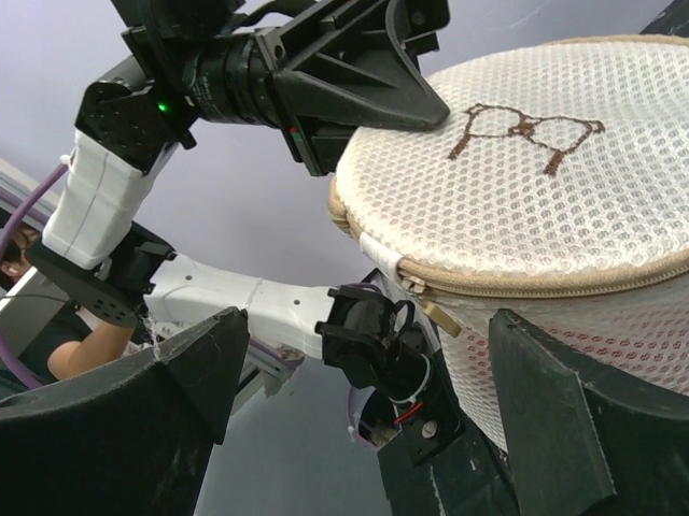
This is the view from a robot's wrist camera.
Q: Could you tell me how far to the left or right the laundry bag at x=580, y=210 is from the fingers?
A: It's 6.7 centimetres to the right.
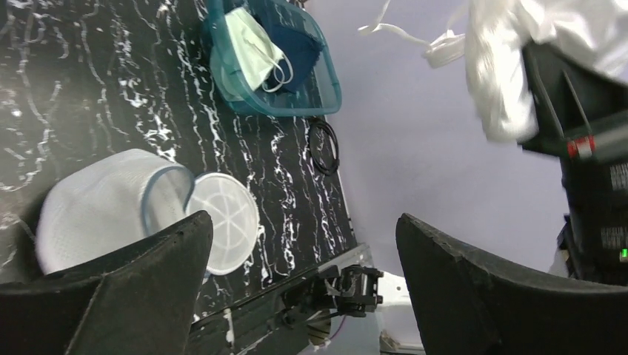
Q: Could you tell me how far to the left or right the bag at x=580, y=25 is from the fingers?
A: It's 20.4 centimetres to the right.
